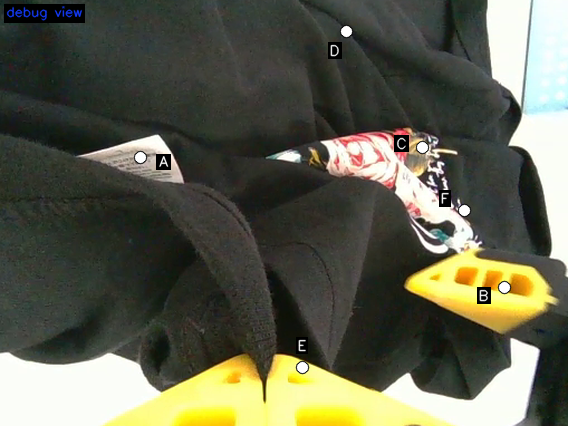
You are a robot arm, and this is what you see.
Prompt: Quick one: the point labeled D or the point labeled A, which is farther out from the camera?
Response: the point labeled D

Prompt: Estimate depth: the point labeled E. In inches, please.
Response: approx. 3.3 in

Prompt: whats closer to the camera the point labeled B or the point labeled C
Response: the point labeled B

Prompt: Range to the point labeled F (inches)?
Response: approx. 15.5 in

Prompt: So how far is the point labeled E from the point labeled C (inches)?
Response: approx. 11.5 in

